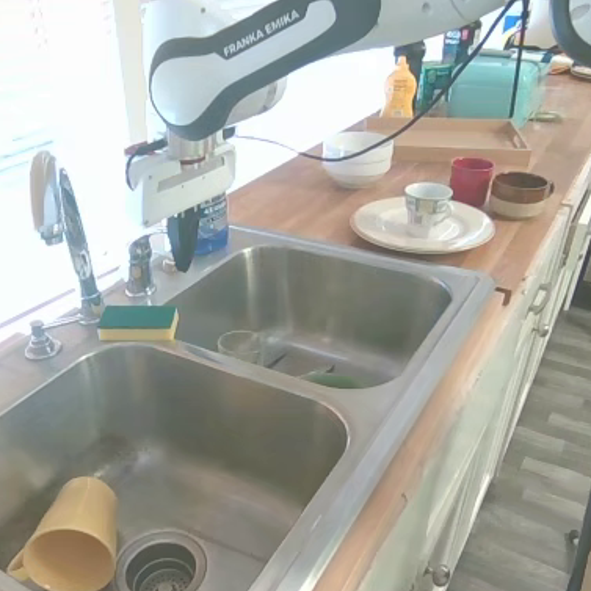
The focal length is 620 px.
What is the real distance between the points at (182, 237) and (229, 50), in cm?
31.0
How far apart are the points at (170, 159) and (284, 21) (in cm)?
25.8
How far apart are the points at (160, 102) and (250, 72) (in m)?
0.104
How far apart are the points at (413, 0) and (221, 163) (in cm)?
38.0
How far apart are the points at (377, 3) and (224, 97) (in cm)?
16.3
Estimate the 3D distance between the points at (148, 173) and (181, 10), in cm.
18.0
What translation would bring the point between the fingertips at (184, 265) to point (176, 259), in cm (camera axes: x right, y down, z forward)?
-1.0, -0.7, -1.2
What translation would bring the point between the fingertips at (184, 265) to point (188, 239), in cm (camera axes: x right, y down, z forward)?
1.0, -3.4, -2.9
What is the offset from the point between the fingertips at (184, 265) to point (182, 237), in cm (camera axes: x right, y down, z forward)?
0.3, -3.3, -4.4
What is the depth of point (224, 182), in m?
0.882
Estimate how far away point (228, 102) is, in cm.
61.4
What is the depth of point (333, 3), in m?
0.535
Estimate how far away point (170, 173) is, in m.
0.782
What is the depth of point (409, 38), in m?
0.572
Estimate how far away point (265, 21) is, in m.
0.562
